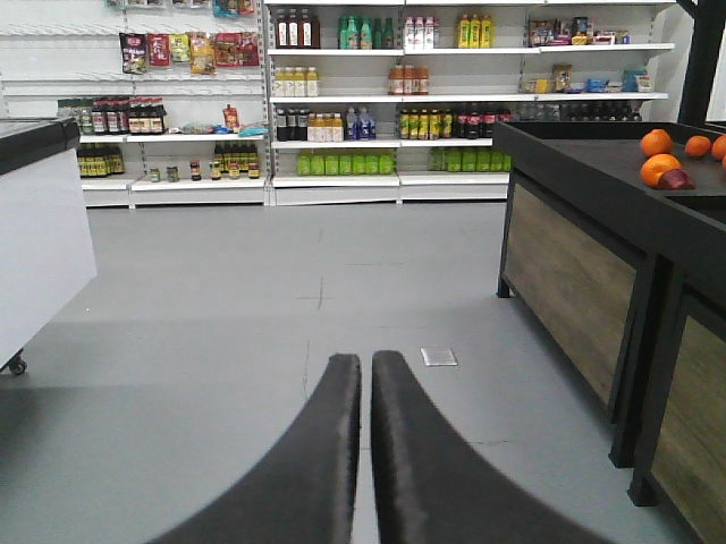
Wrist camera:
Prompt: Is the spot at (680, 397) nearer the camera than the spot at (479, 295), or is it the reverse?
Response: The spot at (680, 397)

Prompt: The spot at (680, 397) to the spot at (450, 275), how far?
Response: About 1.60 meters

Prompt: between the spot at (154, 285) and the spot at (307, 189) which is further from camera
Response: The spot at (307, 189)

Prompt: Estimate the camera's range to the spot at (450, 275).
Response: About 2.71 meters

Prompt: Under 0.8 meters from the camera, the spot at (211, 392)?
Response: No

